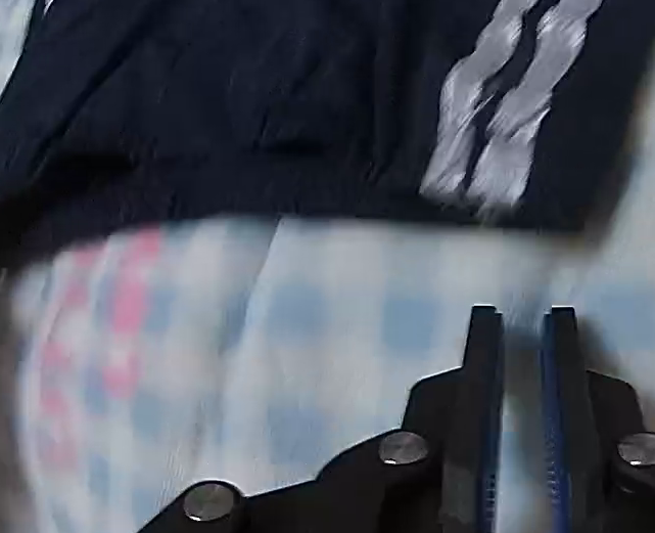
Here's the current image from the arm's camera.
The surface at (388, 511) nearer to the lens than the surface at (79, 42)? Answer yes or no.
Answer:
Yes
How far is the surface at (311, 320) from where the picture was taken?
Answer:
Roughly 6.0 inches
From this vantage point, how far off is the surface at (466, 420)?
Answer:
Roughly 3.4 inches
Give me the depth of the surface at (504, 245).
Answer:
Roughly 5.1 inches
